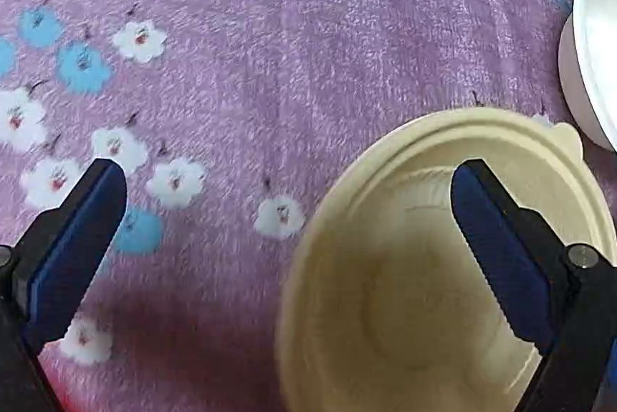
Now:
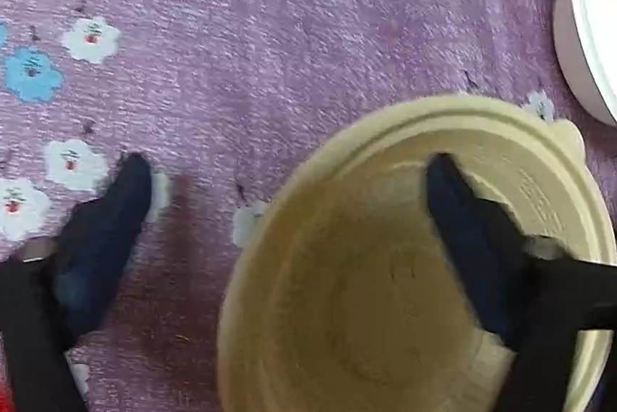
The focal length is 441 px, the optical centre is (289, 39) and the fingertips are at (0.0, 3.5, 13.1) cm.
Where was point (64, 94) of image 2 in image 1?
[112, 87]
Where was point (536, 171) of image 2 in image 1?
[550, 182]
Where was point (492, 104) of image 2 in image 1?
[512, 117]
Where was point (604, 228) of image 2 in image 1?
[609, 238]
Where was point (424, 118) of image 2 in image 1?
[451, 127]
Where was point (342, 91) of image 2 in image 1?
[361, 102]
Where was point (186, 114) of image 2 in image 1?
[222, 113]
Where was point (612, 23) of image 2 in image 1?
[614, 54]
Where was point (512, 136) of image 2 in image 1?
[530, 147]
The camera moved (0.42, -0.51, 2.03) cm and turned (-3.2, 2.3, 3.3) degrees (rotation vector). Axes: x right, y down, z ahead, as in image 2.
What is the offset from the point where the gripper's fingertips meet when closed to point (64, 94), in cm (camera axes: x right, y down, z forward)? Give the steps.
Same point in image 1: (112, 87)
Lens distortion: too large to triangulate
Depth by eye: about 13.9 cm
Right of the camera: about -7.8 cm
Down from the camera: about 1.9 cm
Offset = (right, down, depth) - fingertips = (-7.8, 1.9, 13.9) - (0.0, 3.5, 13.1) = (-7.8, -1.6, 0.8) cm
Between the fingers? no
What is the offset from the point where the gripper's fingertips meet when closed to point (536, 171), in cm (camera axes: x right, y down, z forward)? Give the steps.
Same point in image 1: (550, 182)
Lens distortion: significant, but it mostly cancels in the depth
With the camera's turn undone = (550, 182) rotated by (3.2, -2.3, -3.3) degrees = (530, 138)
Shift in y = 138 - 171 = -33 px
Pixels from centre = 138 - 39 = 99 px
Depth = (focal length * move down - pixels from centre * move ahead) / shift = (441 * (-0.51) - 99 * 2.03) / (-33) = (-224.91 - 200.97) / (-33) = -425.88 / (-33) = 12.9 cm
Right of the camera: about 8.4 cm
Down from the camera: about 4.5 cm
Offset = (right, down, depth) - fingertips = (8.4, 4.5, 12.9) - (0.0, 3.5, 13.1) = (8.4, 1.0, -0.2) cm
Between the fingers? no
